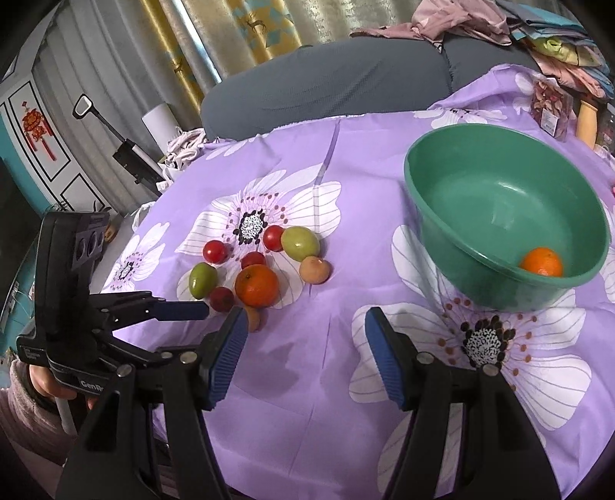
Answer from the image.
If this photo were placed immediately to the right of another photo, would the green bowl near (494,195) be closer to the join than to this photo's outer edge?
A: yes
B: no
Answer: B
If something struck the green bowl near (494,195) on its right as seen in the photo, would the green bowl near (494,195) move toward the edge or the middle of the frame?
A: the edge
B: the middle
Answer: B
